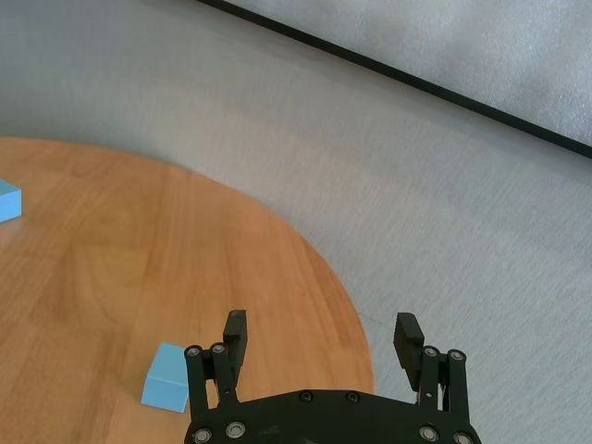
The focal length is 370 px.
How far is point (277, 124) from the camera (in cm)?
52.7
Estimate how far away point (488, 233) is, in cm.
50.3
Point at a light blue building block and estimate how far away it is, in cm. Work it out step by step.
Position in the image: (165, 384)
Edges: (162, 408), (176, 346)
Size in pixels = √((176 − 162)² + (408 − 346)²) = 64 px
True size ≈ 4.2 cm
Distance from the camera = focal length × true size / size in pixels = 370 × 4.2 / 64 = 24.3 cm
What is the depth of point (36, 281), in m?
0.308
